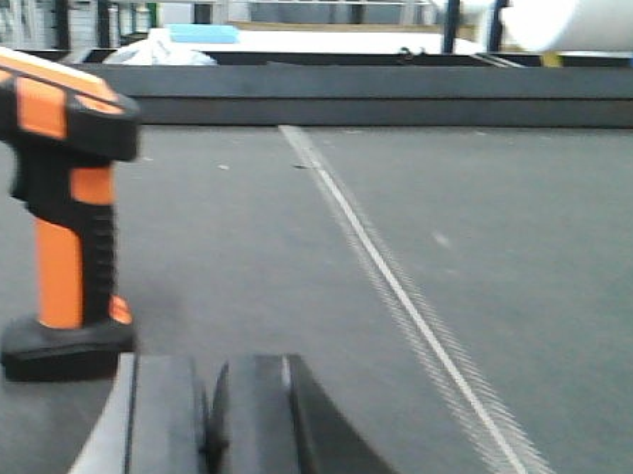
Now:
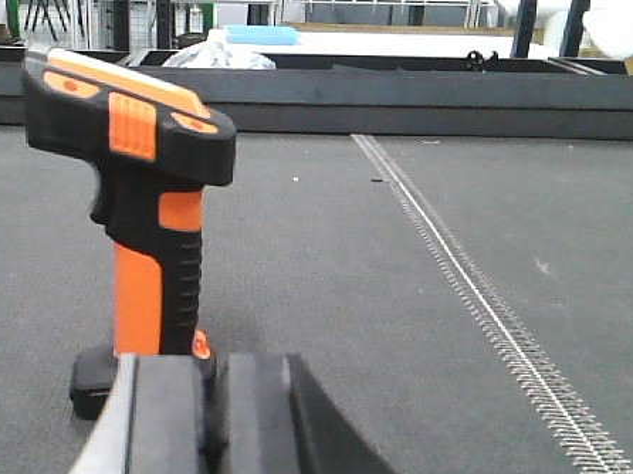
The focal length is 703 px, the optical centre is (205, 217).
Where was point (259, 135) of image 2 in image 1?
[192, 128]
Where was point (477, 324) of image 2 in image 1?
[377, 289]
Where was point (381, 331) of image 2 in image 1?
[291, 298]
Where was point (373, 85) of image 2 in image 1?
[299, 79]
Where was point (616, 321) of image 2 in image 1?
[500, 283]
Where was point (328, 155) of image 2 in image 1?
[256, 145]
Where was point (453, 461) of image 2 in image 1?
[343, 402]
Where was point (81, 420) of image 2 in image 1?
[11, 382]
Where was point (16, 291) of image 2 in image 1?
out of view
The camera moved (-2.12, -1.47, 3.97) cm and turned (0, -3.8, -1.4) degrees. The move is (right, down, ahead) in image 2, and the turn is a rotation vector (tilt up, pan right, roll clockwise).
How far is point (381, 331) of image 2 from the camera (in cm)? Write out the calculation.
Same point in image 1: (291, 298)
Lens distortion: small
With the camera's turn undone = (291, 298) rotated by (0, 3.8, 1.4) degrees = (337, 302)
Parallax in x = 337 - 381 = -44 px
Pixels from centre = 337 - 205 = 132 px
Depth = (focal length · move right - pixels from centre · move ahead) / parallax = (703 · (-2.12) - 132 · 3.97) / (-44) = (-1490.36 - 524.04) / (-44) = -2014.4 / (-44) = 45.8 cm
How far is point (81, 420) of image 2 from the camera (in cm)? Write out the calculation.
Same point in image 1: (11, 382)
Lens distortion: small
With the camera's turn undone = (11, 382) rotated by (0, 3.8, 1.4) degrees = (56, 375)
Parallax in y = 375 - 420 = -45 px
Pixels from centre = 375 - 217 = 158 px
Depth = (focal length · move down - pixels from centre · move ahead) / parallax = (703 · (-1.47) - 158 · 3.97) / (-45) = (-1033.41 - 627.26) / (-45) = -1660.67 / (-45) = 36.9 cm
